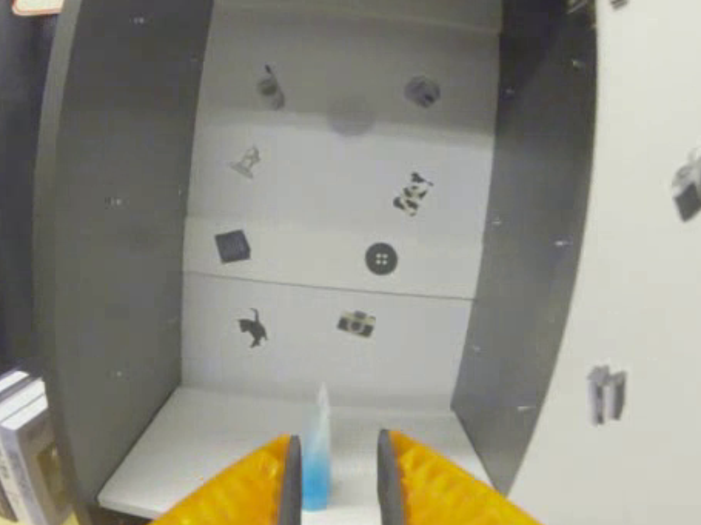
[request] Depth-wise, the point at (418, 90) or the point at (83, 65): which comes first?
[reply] point at (83, 65)
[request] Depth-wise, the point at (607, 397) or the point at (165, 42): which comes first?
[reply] point at (607, 397)
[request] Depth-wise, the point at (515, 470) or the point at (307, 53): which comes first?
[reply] point at (515, 470)
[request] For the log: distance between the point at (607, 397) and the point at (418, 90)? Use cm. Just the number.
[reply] 43.5
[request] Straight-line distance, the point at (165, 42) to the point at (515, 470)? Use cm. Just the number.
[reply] 53.5
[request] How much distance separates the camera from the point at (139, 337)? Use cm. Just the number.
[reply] 43.2
